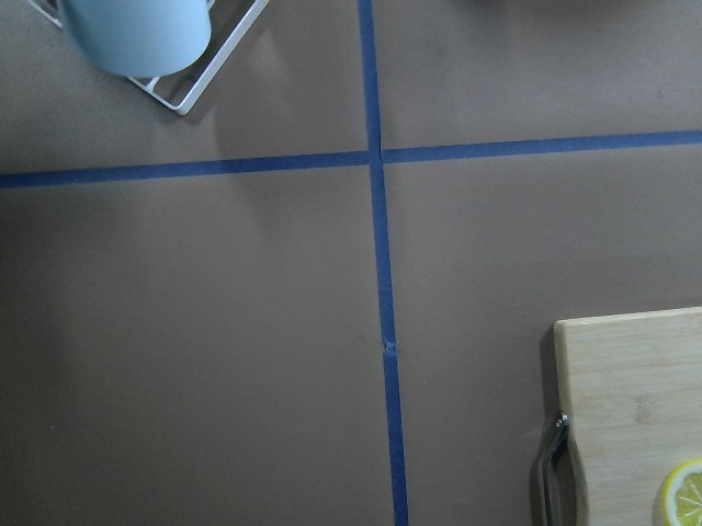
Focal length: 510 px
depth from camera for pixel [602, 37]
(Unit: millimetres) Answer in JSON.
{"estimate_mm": 366}

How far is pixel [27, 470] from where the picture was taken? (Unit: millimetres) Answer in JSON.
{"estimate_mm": 354}

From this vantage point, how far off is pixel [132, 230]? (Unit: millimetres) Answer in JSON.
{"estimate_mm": 359}

